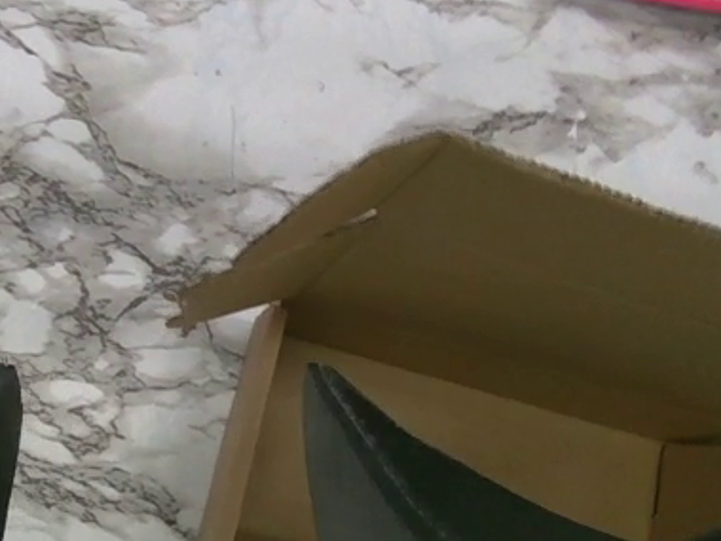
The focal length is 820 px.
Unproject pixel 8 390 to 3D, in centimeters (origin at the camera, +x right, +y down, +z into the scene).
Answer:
(-5.9, 2.0, 13.0)

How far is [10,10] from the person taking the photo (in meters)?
0.318

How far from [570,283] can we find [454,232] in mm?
34

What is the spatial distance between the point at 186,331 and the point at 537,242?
0.171m

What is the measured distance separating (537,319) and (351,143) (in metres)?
0.146

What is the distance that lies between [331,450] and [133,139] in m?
0.234

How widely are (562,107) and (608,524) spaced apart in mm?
174

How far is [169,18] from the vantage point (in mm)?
337

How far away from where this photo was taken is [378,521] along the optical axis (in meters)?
0.091

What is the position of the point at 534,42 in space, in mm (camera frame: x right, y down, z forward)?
(74, -100, 381)

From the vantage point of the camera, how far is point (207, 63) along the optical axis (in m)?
0.338

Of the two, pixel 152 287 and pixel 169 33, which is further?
pixel 169 33

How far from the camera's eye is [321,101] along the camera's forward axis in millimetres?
348

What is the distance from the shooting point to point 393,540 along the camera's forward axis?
0.085m

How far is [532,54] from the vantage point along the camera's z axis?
380mm

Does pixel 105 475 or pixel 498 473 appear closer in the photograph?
pixel 105 475

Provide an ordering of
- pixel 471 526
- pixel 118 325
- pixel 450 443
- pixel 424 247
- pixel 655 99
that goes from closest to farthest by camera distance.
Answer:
pixel 471 526 < pixel 424 247 < pixel 118 325 < pixel 450 443 < pixel 655 99

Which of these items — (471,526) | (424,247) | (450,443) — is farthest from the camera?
(450,443)

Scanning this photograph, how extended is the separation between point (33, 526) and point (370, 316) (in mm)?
148

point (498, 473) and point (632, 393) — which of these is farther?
point (498, 473)

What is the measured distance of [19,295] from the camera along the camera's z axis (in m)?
0.299

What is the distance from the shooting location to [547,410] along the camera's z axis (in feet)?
1.144

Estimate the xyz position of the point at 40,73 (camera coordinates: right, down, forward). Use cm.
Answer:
(-12.9, -8.1, 31.7)
